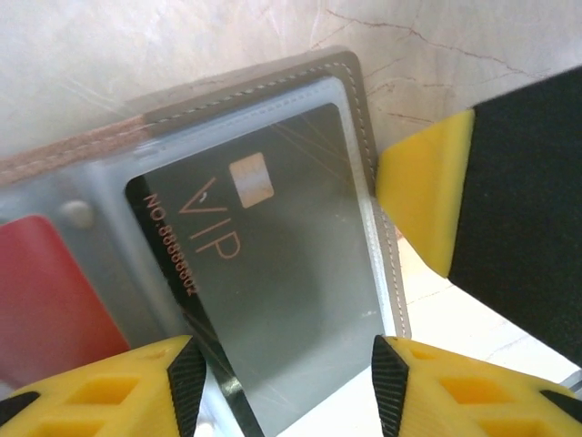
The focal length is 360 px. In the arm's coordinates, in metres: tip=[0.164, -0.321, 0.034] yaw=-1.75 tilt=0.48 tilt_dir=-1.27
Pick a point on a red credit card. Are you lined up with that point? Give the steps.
Red credit card: pixel (45, 291)
Spot straight below the gripper: (278, 342)
Error right in the picture ≈ -0.051 m
Error up in the picture ≈ 0.025 m
Picture right, in the arm's axes = (cos(yaw), sin(yaw)) = (cos(-1.75), sin(-1.75)) = (-0.178, -0.984)
Picture up, in the arm's axes = (-sin(yaw), cos(yaw)) = (0.984, -0.178)
Move = error right × picture right + error up × picture up = -0.051 × (-0.178, -0.984) + 0.025 × (0.984, -0.178) = (0.034, 0.046) m
Target = tip + move = (0.164, -0.321) + (0.034, 0.046) = (0.198, -0.275) m
Length of the move = √(0.034² + 0.046²) = 0.057 m
Lined up (within 0.02 m)? 0.057 ≥ 0.02, so no
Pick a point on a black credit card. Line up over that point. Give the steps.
Black credit card: pixel (274, 274)
Spot straight below the gripper: (278, 342)
Error right in the picture ≈ -0.002 m
Error up in the picture ≈ 0.020 m
Picture right, in the arm's axes = (cos(yaw), sin(yaw)) = (cos(-1.75), sin(-1.75)) = (-0.178, -0.984)
Picture up, in the arm's axes = (-sin(yaw), cos(yaw)) = (0.984, -0.178)
Move = error right × picture right + error up × picture up = -0.002 × (-0.178, -0.984) + 0.020 × (0.984, -0.178) = (0.020, -0.002) m
Target = tip + move = (0.164, -0.321) + (0.020, -0.002) = (0.184, -0.323) m
Length of the move = √(0.020² + (-0.002)²) = 0.02010 m
Already lined up (within 0.02 m)? 0.02010 ≥ 0.02, so no
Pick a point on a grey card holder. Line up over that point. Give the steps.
Grey card holder: pixel (363, 96)
Spot straight below the gripper: (278, 342)
Error right in the picture ≈ 0.031 m
Error up in the picture ≈ 0.067 m
Picture right, in the arm's axes = (cos(yaw), sin(yaw)) = (cos(-1.75), sin(-1.75)) = (-0.178, -0.984)
Picture up, in the arm's axes = (-sin(yaw), cos(yaw)) = (0.984, -0.178)
Move = error right × picture right + error up × picture up = 0.031 × (-0.178, -0.984) + 0.067 × (0.984, -0.178) = (0.060, -0.042) m
Target = tip + move = (0.164, -0.321) + (0.060, -0.042) = (0.224, -0.363) m
Length of the move = √(0.060² + (-0.042)²) = 0.073 m
Already lined up (within 0.02 m)? 0.073 ≥ 0.02, so no
